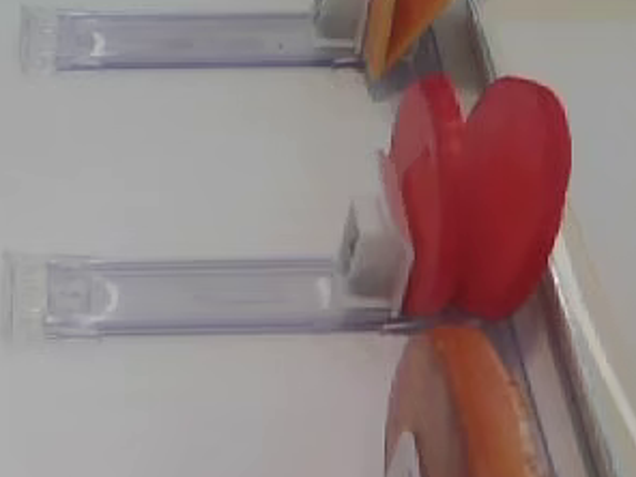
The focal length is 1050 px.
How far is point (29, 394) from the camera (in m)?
0.368
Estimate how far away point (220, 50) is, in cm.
47.9
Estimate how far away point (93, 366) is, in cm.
37.5
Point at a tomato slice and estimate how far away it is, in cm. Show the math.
Pixel: (516, 151)
Opposite edges: (508, 313), (520, 80)
Size in the image = sqrt((520 - 508)**2 + (313 - 80)**2) = 233 px
True size ~ 7.7 cm
Depth = focal length * true size / size in the image = 1050 * 7.7 / 233 = 34.7 cm
